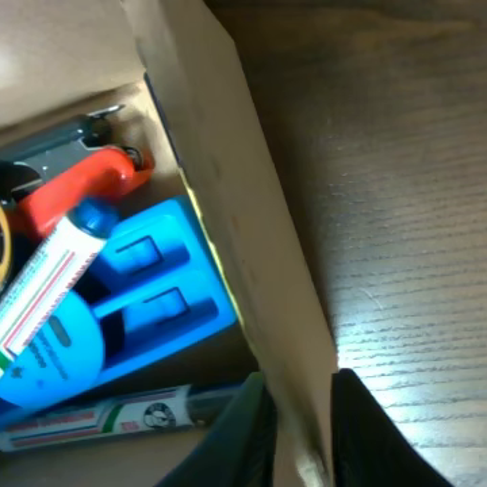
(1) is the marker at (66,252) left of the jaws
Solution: Yes
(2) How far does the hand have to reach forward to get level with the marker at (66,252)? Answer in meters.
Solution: Roughly 0.05 meters
